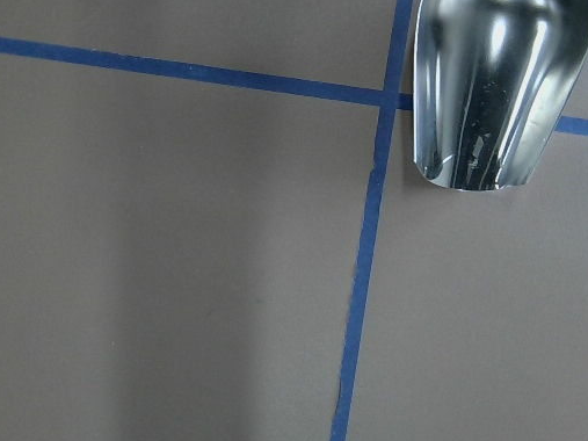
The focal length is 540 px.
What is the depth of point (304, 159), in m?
0.337
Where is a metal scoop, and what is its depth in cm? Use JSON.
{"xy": [508, 6], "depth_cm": 29.5}
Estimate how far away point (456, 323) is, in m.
0.339
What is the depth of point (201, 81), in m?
0.337
